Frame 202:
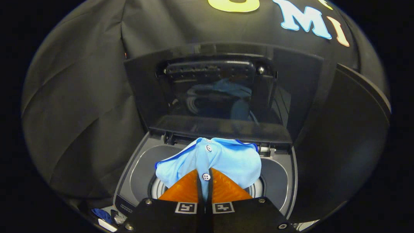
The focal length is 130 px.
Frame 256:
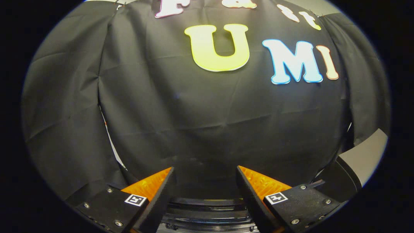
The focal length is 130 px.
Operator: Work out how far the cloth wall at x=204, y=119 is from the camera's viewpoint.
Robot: 58.4 centimetres
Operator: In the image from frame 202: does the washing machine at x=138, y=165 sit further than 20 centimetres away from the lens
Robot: Yes
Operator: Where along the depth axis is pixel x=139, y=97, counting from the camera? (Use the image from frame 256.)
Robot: 51.3 centimetres
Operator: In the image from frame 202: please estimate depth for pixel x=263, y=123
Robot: 23.3 centimetres
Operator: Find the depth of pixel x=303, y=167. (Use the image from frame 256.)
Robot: 62.3 centimetres
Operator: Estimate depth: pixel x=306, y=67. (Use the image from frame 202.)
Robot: 13.6 centimetres
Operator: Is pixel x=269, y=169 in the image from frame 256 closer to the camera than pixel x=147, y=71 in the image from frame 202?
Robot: No
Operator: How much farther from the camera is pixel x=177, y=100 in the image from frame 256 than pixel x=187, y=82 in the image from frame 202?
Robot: 34.1 centimetres
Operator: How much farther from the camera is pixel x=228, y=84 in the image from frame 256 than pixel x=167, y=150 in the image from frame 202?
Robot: 27.7 centimetres
